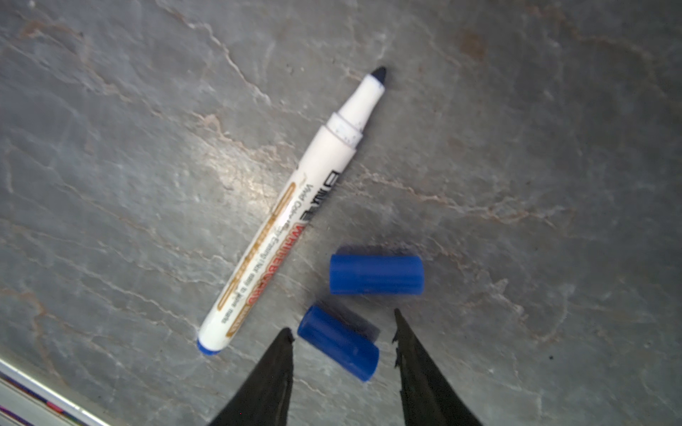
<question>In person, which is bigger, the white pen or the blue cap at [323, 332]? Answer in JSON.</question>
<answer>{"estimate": "white pen"}</answer>
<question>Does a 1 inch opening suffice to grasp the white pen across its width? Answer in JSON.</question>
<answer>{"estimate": true}</answer>
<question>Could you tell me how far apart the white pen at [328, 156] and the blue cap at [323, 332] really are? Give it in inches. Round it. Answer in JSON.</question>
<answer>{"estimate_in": 3}</answer>
